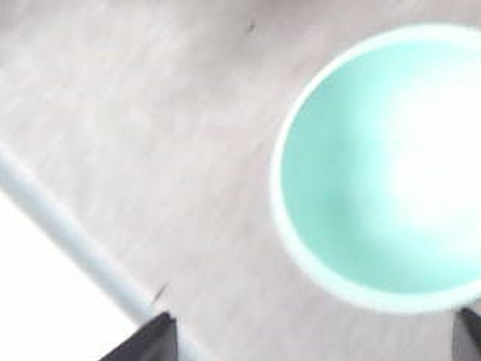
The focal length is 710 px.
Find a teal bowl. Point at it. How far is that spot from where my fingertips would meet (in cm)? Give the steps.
Where the fingertips would meet: at (317, 333), depth ≈ 12.3 cm
Teal bowl: at (423, 160), depth ≈ 34.1 cm
Forward = object depth − fingertip depth = 34.1 − 12.3 = 21.8 cm
Right of the fingertips ≈ 5.3 cm
Down from the fingertips ≈ -3.0 cm
Total distance = √(forward² + right² + down²) = √(21.8² + 5.3² + (-3.0)²) = 22.6 cm
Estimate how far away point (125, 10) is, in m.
0.446
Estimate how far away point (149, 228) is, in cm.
38.2
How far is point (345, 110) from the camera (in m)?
0.331
